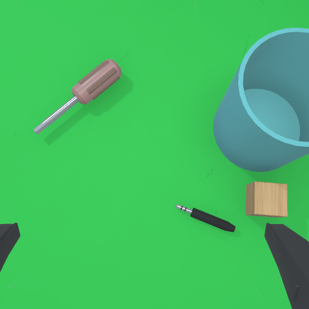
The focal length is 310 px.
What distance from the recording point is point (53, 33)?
30.5cm

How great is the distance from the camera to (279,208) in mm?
241

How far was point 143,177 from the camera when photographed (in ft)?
0.90

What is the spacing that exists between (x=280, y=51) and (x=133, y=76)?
0.429ft

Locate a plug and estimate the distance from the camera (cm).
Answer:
(208, 218), 25.7 cm

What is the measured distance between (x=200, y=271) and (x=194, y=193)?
0.208 ft

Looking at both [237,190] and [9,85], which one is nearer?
[237,190]

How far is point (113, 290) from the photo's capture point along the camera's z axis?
0.25 meters

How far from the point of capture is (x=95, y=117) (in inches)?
11.25

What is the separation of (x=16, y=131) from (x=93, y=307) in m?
0.16

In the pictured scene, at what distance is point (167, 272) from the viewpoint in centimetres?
25.6

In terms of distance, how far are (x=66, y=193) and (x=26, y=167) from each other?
0.140 ft

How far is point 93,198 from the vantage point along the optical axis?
27.0 cm

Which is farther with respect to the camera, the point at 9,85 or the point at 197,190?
the point at 9,85

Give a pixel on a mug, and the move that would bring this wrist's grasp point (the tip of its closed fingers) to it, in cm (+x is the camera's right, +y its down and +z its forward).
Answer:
[289,100], offset (12.6, -8.0, 14.7)

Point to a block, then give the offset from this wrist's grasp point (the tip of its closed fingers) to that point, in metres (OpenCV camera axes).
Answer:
[267, 199], offset (0.093, 0.004, 0.111)

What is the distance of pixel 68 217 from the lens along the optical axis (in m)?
0.27

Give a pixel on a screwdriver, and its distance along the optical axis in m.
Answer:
(87, 89), 0.271 m

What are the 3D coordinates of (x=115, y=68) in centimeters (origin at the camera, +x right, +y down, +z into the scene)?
(-3.4, -7.6, 27.7)

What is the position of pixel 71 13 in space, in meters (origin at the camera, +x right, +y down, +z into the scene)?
(-0.081, -0.139, 0.310)
